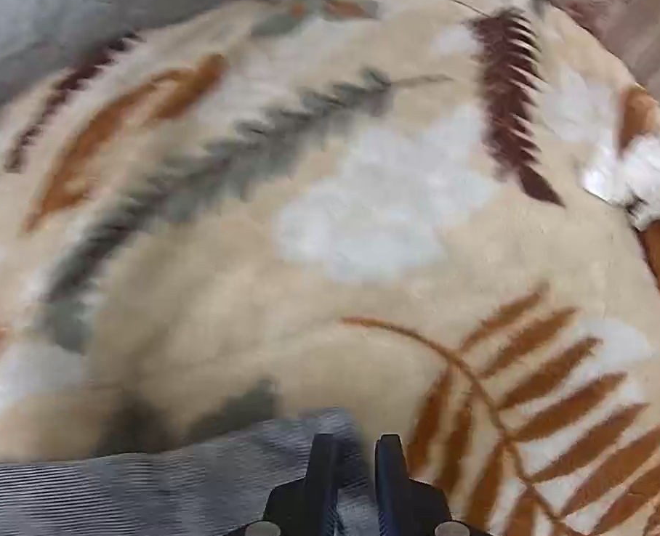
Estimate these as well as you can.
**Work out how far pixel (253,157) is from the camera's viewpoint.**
approx. 24 cm

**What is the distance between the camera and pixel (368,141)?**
approx. 24 cm

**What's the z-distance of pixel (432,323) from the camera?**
approx. 17 cm

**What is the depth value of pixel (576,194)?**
approx. 21 cm

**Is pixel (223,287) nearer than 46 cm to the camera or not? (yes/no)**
yes

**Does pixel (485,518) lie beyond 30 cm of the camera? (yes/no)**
no

